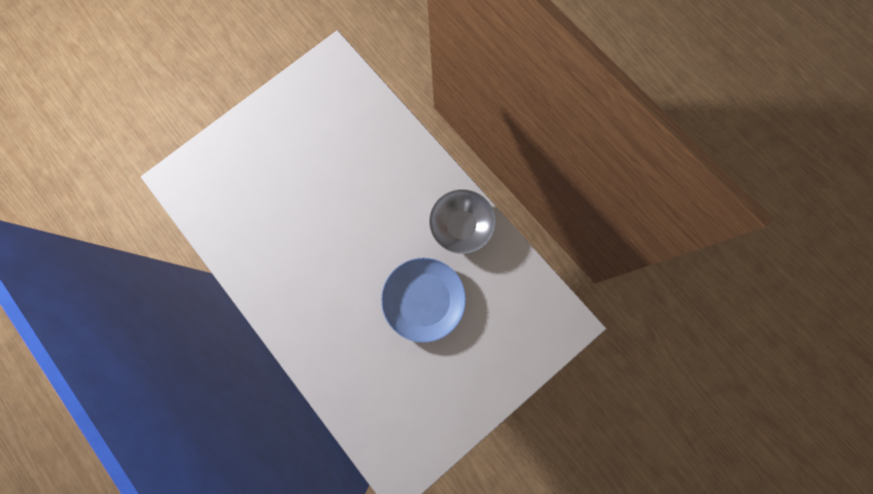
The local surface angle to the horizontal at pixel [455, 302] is 27°.
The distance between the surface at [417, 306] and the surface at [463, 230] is 18.3cm.
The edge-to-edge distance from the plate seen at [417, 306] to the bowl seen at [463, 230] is 2.7cm.
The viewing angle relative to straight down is 11°.
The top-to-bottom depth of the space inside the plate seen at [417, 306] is 2.0cm.
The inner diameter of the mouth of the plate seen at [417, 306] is 16.3cm.
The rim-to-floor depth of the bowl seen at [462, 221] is 3.3cm.
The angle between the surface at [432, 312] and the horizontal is 0°.
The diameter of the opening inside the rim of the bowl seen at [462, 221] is 13.0cm.
